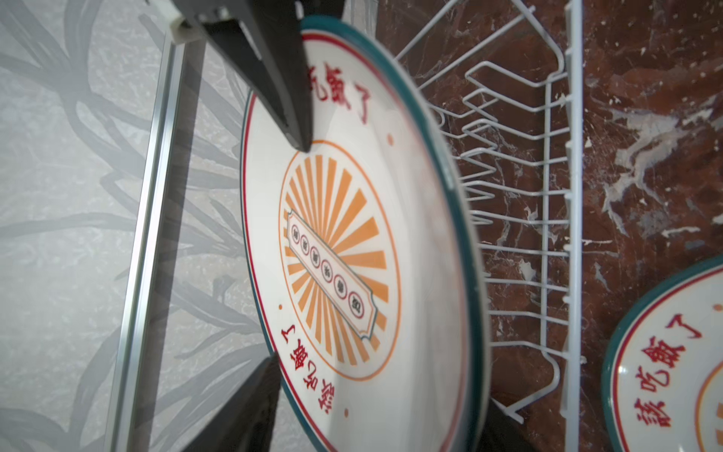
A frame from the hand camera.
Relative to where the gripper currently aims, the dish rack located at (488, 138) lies 16 centimeters to the right and 4 centimeters up.
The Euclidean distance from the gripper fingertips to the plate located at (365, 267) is 4 centimeters.
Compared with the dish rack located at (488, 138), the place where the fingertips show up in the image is lower.
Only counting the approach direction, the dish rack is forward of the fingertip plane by 26 centimeters.
